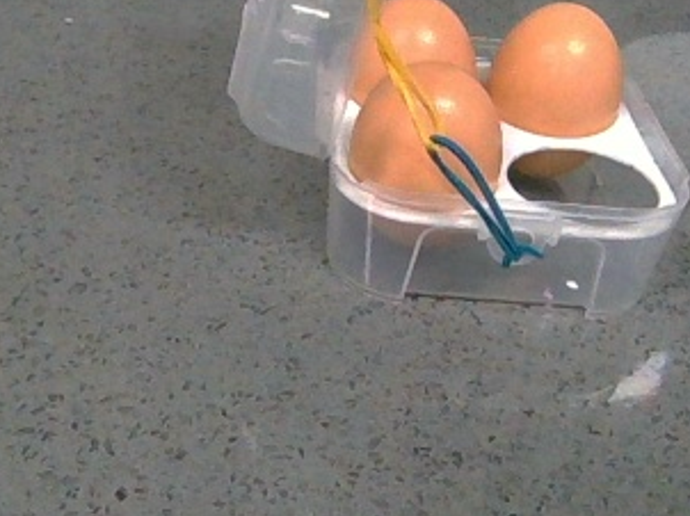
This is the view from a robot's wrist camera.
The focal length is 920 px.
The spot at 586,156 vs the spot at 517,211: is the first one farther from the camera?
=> Yes
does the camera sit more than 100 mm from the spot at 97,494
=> Yes
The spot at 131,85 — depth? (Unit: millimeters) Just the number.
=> 346
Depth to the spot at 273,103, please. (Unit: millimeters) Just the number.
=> 233
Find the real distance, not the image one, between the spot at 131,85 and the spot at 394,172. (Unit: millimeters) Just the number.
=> 148
